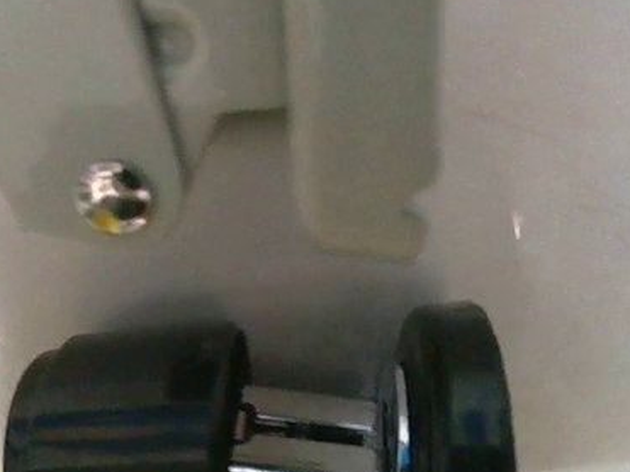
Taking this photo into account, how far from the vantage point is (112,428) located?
6.3 cm

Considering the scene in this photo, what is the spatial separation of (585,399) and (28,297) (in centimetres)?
7.6

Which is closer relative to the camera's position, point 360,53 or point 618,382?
point 360,53

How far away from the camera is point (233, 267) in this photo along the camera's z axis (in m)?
0.082

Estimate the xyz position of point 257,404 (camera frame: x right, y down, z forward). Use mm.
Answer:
(-6, 19, 73)

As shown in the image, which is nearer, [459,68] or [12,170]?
[12,170]

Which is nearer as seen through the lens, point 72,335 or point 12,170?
point 12,170

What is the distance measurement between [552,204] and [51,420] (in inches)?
2.40

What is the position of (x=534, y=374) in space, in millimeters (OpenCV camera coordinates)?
(29, 19, 93)

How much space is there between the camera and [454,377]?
0.064m

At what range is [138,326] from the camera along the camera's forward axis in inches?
3.34

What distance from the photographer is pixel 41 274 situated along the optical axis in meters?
0.080

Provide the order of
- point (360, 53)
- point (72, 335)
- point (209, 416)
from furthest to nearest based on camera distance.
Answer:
point (72, 335) → point (209, 416) → point (360, 53)

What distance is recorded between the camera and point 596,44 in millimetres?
74

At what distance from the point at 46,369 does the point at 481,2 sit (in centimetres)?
5.9

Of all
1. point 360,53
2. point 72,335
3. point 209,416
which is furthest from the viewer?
point 72,335

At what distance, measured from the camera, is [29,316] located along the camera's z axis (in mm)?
83

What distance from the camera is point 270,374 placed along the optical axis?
0.295 ft

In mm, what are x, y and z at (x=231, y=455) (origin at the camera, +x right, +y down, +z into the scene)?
(-9, 23, 67)

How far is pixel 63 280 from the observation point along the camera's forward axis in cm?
8.1

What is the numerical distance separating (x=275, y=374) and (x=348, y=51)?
0.056 meters
